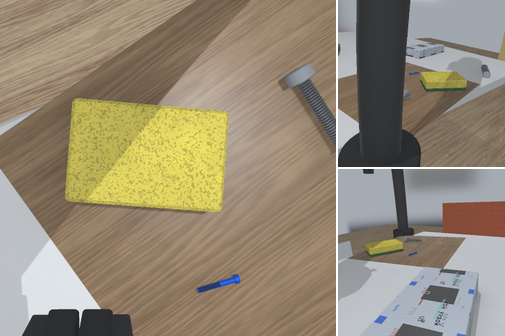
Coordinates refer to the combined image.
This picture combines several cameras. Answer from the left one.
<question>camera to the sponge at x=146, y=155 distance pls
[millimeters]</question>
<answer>286 millimeters</answer>
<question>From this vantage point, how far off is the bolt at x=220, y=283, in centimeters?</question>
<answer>31.2 centimeters</answer>
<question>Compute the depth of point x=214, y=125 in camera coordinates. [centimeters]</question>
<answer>29.2 centimeters</answer>
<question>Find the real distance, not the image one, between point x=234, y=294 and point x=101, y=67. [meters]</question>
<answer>0.178 meters</answer>
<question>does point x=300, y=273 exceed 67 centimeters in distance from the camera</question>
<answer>no</answer>
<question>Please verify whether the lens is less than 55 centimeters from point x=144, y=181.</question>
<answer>yes</answer>
